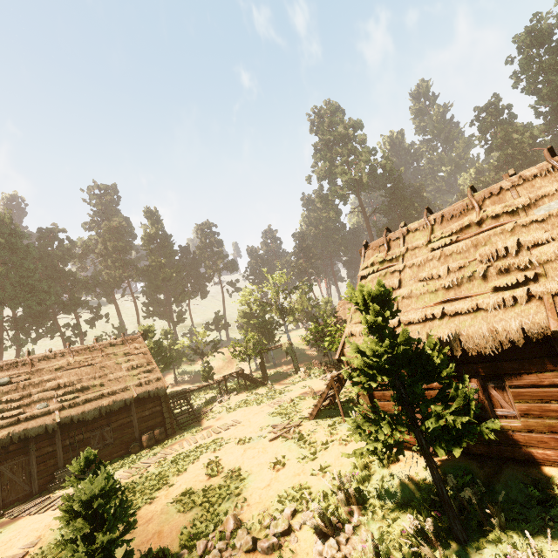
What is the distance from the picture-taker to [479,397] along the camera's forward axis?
776 centimetres

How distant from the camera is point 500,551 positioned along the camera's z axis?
5.65m

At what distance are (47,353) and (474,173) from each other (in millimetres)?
95619

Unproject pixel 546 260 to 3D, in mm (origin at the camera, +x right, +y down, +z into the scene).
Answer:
(6918, -485, 7223)

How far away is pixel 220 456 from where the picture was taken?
1350 cm

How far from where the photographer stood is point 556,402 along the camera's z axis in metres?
6.64

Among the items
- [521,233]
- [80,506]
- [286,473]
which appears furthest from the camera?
[286,473]

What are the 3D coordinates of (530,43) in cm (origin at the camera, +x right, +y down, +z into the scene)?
(4339, -4068, 4812)

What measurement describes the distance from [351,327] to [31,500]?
18394mm

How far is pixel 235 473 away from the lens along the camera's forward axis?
1162 centimetres

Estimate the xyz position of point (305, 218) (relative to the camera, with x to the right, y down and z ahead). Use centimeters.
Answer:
(724, -1649, 7594)

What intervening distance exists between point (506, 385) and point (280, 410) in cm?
1315

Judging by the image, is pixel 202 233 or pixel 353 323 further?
pixel 202 233

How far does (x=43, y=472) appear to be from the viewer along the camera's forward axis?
1541 cm

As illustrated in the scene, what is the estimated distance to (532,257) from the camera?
7.48 m

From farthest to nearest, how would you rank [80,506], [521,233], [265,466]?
[265,466] → [521,233] → [80,506]

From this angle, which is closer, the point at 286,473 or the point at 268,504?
the point at 268,504

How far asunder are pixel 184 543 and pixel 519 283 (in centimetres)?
1230

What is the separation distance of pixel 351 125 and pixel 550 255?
66.0 meters

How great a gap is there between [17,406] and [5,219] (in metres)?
34.1

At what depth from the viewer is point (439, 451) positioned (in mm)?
6254

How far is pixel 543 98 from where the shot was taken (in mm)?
47000

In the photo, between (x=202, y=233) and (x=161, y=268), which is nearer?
(x=161, y=268)
